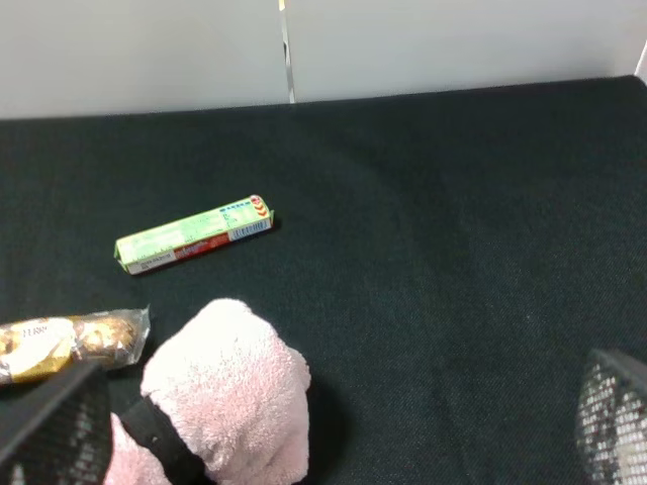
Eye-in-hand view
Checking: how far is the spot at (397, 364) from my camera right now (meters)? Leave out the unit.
0.437

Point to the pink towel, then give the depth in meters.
(227, 399), 0.348 m

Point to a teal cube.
Not found

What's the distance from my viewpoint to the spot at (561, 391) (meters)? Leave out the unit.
0.415

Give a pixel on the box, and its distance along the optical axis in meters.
(192, 235), 0.514 m

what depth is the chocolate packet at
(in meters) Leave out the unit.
0.432

